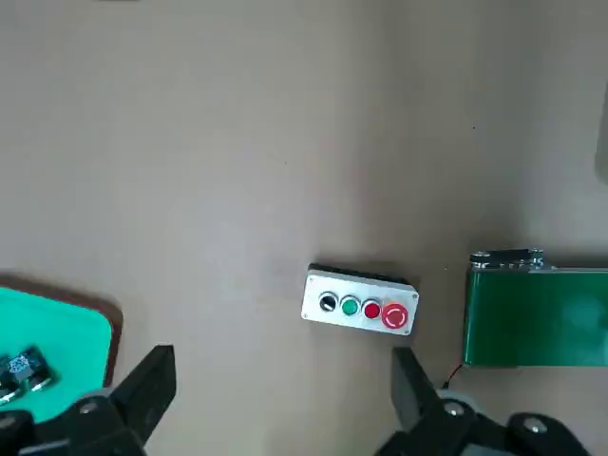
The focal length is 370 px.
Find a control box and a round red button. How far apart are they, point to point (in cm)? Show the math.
Control box: pixel (340, 296), depth ≈ 55.3 cm
Round red button: pixel (393, 313), depth ≈ 53.6 cm
Offset in the image plane ≈ 7.9 cm
Depth offset = 55.3 − 53.6 = 1.7 cm
Total distance = √(offset in the image plane² + depth offset²) = √(7.9² + 1.7²) = 8.1 cm
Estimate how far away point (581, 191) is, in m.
0.587
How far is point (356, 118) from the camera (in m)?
0.573
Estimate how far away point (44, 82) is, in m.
0.570
